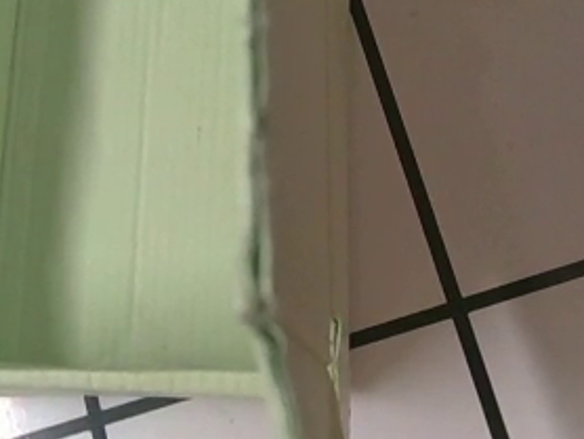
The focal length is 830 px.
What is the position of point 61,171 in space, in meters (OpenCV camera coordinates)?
(-0.064, -0.014, 0.233)

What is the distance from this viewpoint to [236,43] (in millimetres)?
230

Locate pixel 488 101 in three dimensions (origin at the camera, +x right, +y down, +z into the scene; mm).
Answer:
(52, -31, 217)

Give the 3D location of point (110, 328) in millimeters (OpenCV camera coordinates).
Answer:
(-48, 29, 221)

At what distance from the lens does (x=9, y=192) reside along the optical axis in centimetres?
23.5

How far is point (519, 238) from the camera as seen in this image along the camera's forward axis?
0.209 m

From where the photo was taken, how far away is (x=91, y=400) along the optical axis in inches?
8.85

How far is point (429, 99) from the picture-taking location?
0.723ft

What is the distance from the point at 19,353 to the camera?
0.225 meters

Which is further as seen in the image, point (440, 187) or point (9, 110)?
point (9, 110)

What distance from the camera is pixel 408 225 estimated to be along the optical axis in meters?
0.215

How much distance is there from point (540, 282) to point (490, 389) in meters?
0.029

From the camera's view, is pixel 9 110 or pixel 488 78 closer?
pixel 488 78

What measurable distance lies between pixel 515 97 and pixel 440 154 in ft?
0.081

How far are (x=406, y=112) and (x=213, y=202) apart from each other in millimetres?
57

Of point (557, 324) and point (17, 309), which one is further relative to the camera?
point (17, 309)

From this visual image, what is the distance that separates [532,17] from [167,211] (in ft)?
0.363

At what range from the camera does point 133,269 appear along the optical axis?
223 mm

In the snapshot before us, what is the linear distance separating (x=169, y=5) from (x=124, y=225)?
0.211ft

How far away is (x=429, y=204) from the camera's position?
215 mm
